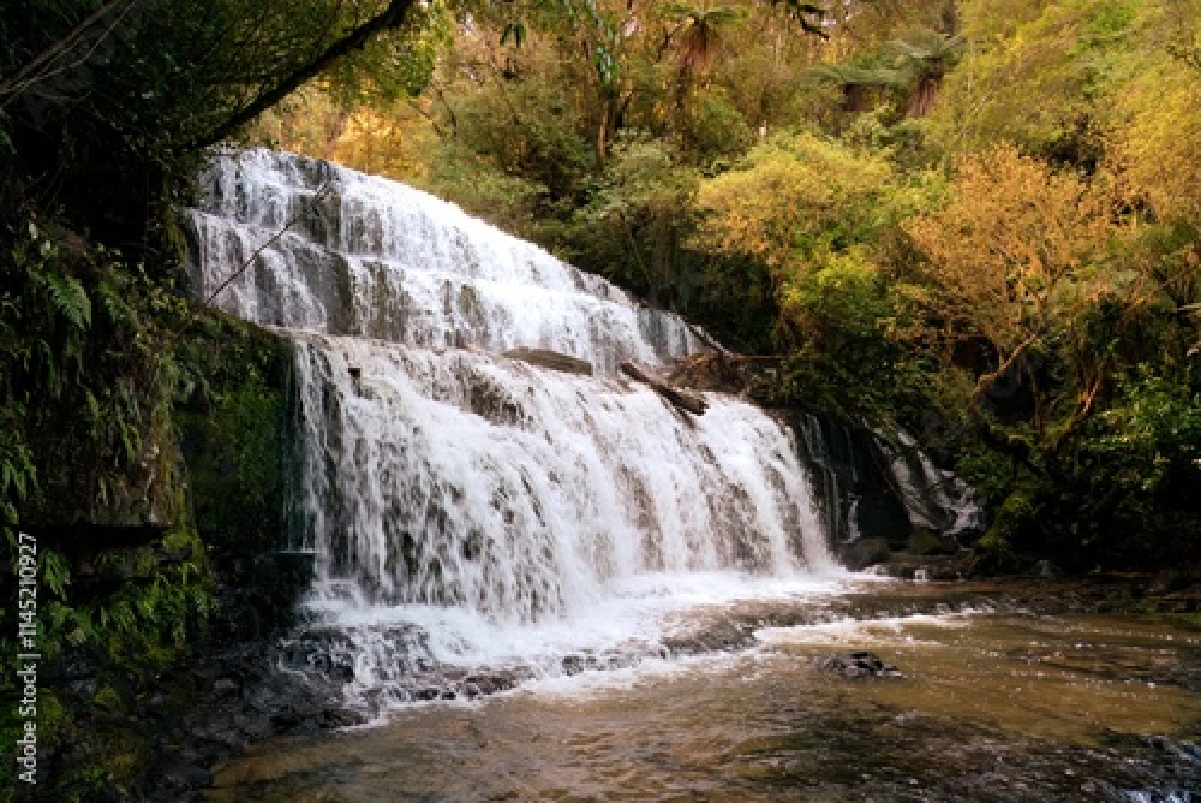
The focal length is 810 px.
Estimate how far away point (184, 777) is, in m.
4.58
